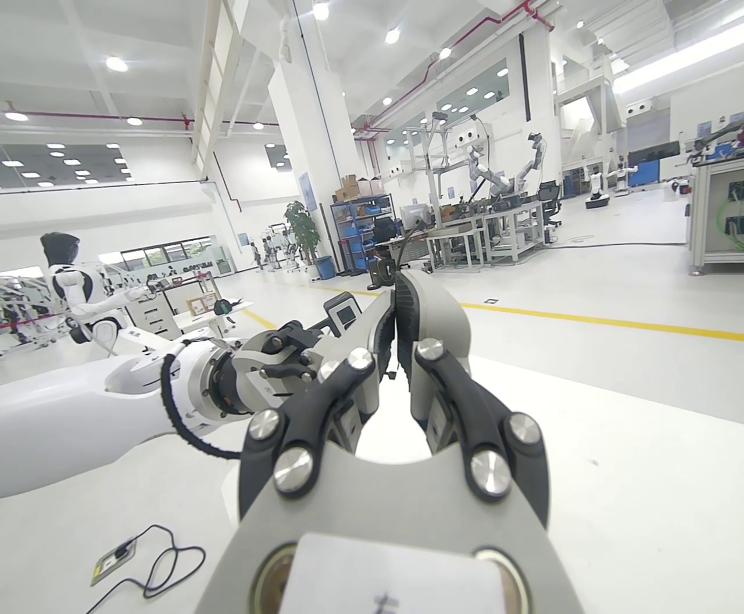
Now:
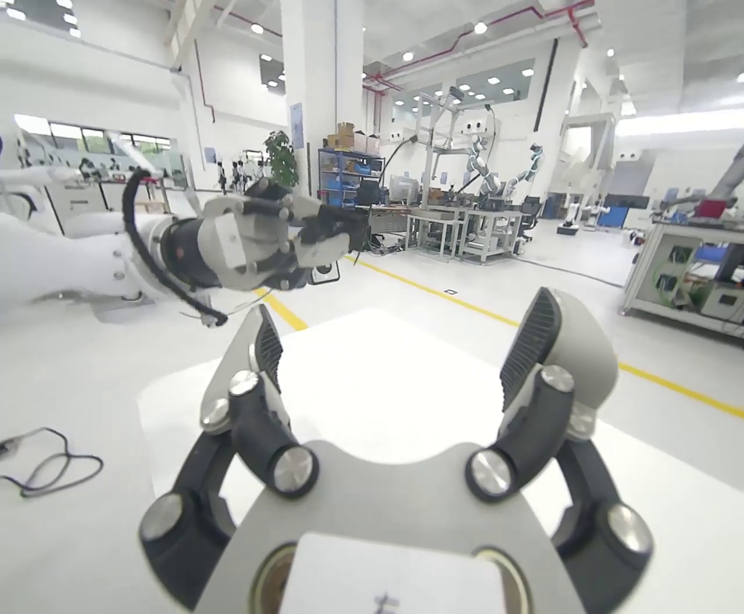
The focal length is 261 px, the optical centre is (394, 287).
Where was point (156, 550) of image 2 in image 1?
moved
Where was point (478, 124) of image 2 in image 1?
[469, 134]
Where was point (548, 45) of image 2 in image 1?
[514, 42]
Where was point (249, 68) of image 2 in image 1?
[258, 158]
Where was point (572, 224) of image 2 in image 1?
[600, 195]
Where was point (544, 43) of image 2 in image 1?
[510, 41]
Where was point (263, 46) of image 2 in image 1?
[265, 138]
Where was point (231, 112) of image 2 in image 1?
[252, 198]
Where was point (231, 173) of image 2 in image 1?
[263, 249]
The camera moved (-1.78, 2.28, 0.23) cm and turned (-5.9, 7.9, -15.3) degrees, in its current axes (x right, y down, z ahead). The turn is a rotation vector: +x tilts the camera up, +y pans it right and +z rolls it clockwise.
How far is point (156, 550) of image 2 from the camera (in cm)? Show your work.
Match in image 1: it moved, so can't triangulate
Depth ≈ 5.2 cm
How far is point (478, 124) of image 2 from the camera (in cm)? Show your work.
Match in image 1: (469, 134)
Lens distortion: small
Corrected for the turn = (469, 134) rotated by (5.9, -7.9, 15.3) degrees = (477, 125)
Parallax in x = 477 - 478 = -1 px, too small to triangulate
Depth ≈ 429.9 cm
